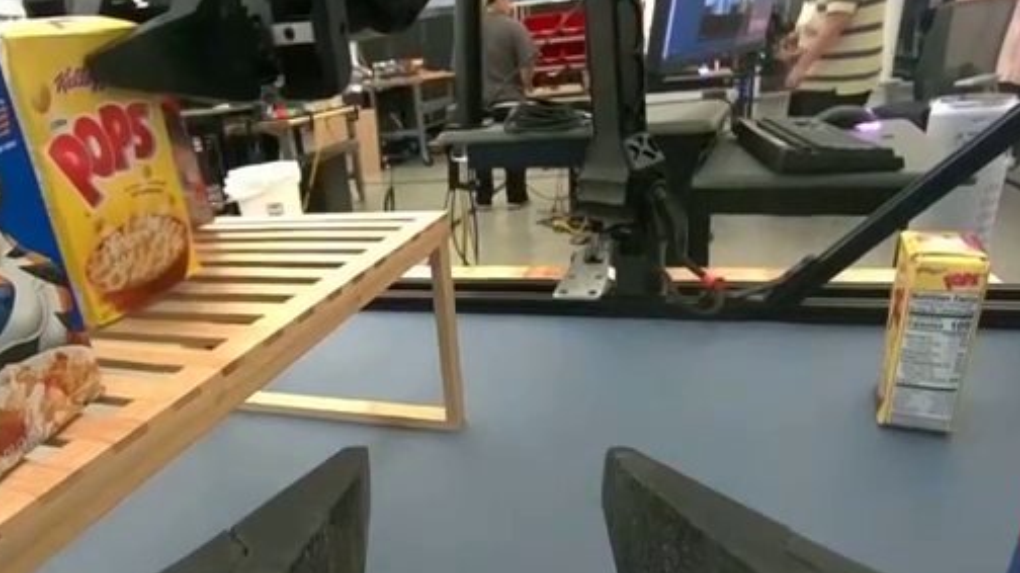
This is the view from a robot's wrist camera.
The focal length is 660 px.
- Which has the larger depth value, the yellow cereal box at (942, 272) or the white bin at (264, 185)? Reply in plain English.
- Between the yellow cereal box at (942, 272) and the white bin at (264, 185), the one lying at greater depth is the white bin.
